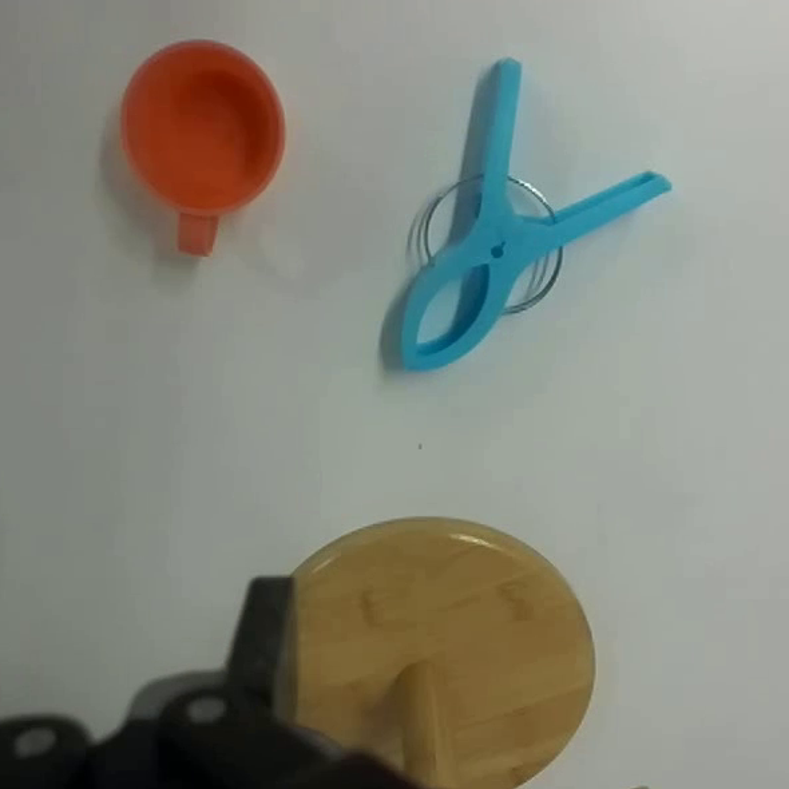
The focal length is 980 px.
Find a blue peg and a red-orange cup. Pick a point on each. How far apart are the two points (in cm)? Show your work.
Blue peg: pixel (499, 253), depth ≈ 38.8 cm
Red-orange cup: pixel (201, 127), depth ≈ 36.7 cm
Difference in the image plane ≈ 12.2 cm
Depth difference = 38.8 − 36.7 = 2.1 cm
Distance = √(difference in the image plane² + depth difference²) = √(12.2² + 2.1²) = 12.4 cm
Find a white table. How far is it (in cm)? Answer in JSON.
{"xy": [752, 428], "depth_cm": 42.9}
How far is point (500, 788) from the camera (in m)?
0.49
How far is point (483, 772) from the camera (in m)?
0.49
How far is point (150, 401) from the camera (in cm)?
43.1
